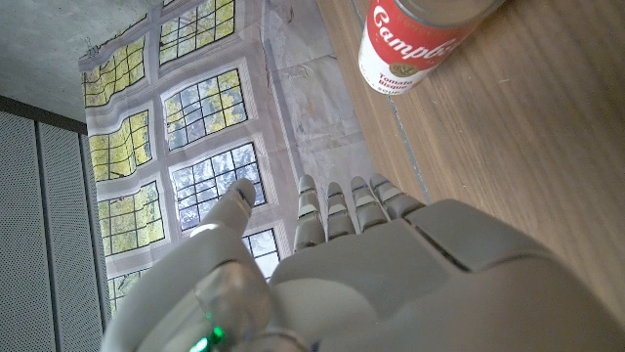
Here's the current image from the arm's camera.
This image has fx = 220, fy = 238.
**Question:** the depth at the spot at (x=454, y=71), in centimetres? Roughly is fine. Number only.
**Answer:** 18

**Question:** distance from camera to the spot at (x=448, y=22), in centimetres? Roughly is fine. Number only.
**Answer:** 11

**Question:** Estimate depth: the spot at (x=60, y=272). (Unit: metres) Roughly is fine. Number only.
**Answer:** 1.10

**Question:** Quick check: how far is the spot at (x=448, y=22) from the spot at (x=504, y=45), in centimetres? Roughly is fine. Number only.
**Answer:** 5

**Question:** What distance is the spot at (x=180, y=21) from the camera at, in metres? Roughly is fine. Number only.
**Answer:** 0.76

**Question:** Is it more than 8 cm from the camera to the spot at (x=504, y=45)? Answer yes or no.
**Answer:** Yes.

